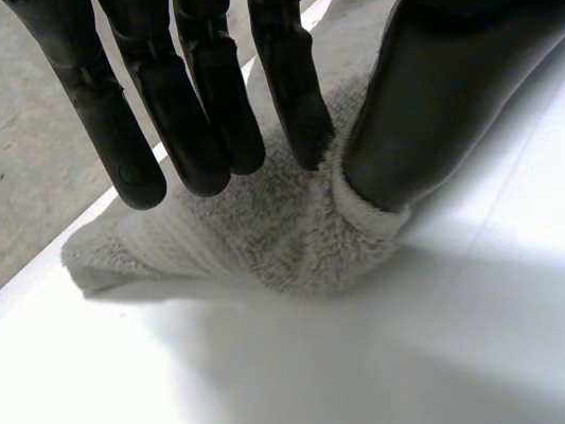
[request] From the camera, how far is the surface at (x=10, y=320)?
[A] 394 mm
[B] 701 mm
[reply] A
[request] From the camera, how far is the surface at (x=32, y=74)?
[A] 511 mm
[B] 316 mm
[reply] A
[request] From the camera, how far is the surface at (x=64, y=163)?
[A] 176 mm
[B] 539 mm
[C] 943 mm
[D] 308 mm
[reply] B
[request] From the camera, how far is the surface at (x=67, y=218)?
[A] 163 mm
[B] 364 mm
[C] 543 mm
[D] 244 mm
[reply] C
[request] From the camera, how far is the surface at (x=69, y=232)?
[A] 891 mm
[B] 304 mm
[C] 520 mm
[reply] C
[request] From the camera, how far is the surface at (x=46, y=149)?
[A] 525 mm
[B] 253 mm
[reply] A
